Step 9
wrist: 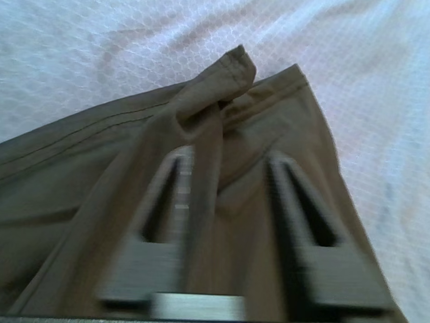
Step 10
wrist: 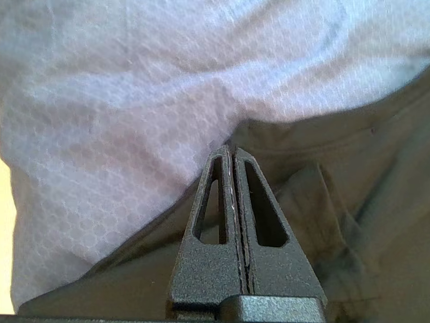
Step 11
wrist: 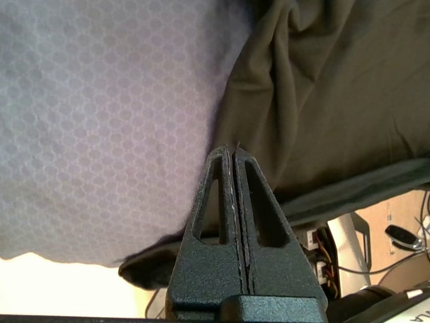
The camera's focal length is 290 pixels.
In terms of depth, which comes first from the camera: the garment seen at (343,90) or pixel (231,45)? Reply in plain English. Of pixel (231,45) and the garment seen at (343,90), the one nearer the lens is pixel (231,45).
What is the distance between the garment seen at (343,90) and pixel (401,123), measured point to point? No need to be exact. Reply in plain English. Going straight from the garment seen at (343,90) to pixel (401,123) covers 7 cm.
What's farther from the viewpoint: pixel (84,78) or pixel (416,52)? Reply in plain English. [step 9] When pixel (84,78) and pixel (416,52) are compared by camera distance, the farther is pixel (416,52).
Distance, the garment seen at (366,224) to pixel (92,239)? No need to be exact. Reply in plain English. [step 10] The actual distance between the garment seen at (366,224) and pixel (92,239) is close to 16 cm.
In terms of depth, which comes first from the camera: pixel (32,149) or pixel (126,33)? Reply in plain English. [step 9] Between pixel (126,33) and pixel (32,149), the nearer to the camera turns out to be pixel (32,149).
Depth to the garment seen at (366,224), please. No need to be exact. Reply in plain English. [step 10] The garment seen at (366,224) appears at a camera distance of 18 cm.
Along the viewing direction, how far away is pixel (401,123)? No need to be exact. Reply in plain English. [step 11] As far as I can tell, pixel (401,123) is 25 cm from the camera.
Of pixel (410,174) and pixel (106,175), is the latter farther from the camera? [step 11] No
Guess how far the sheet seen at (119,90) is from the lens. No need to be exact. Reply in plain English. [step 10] The sheet seen at (119,90) lies at roughly 18 cm from the camera.
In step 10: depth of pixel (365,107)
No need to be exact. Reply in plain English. The distance between the lens and pixel (365,107) is 21 cm.
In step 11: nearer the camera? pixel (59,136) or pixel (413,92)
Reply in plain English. Of the two, pixel (59,136) and pixel (413,92), the one nearest the camera is pixel (59,136).
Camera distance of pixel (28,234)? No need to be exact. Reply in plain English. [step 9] The distance between the lens and pixel (28,234) is 14 cm.
